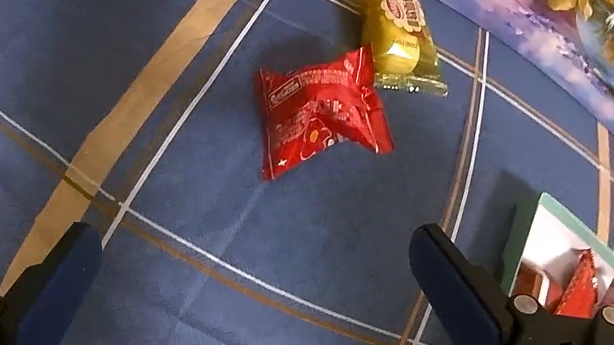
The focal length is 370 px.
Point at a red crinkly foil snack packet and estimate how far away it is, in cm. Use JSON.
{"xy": [319, 106], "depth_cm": 20.0}
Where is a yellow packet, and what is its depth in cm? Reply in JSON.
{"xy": [395, 30], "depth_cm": 23.5}
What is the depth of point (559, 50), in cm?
27.6
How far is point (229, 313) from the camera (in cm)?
18.7
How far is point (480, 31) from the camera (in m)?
0.31
